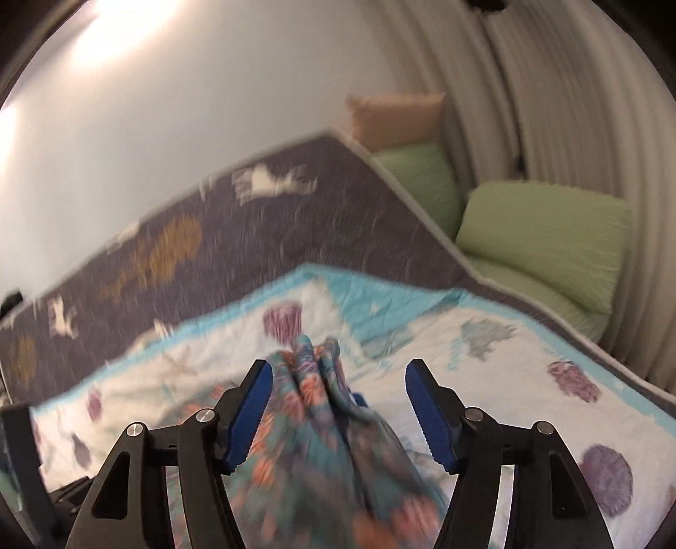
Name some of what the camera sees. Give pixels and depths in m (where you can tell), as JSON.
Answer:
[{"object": "tan pillow", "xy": [393, 114], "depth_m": 0.738}, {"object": "seashell quilt", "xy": [486, 338], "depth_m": 0.363}, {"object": "garment", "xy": [321, 422]}, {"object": "curtain", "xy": [571, 106]}]

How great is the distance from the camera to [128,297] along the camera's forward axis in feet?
1.950

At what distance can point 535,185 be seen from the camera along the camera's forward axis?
1.709 feet

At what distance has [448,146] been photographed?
35.11 inches

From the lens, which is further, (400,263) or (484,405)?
(400,263)

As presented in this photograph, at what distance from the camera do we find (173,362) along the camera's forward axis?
457mm

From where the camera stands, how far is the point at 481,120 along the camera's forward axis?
27.69 inches

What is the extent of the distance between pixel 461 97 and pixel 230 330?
1.090m

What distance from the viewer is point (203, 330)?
513mm

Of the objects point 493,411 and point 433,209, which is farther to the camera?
point 433,209

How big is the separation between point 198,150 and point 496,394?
3.636ft

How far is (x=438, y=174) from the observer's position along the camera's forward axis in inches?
32.41

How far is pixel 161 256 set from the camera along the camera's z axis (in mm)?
651

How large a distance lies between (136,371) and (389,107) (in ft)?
3.536

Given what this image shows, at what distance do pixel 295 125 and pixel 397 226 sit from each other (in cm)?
62.0

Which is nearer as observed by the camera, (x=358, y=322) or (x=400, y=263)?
(x=358, y=322)

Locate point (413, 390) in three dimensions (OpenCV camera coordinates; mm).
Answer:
(31, 39, 102)

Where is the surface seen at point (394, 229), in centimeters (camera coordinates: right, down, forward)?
(14.2, -17.8, 65.7)
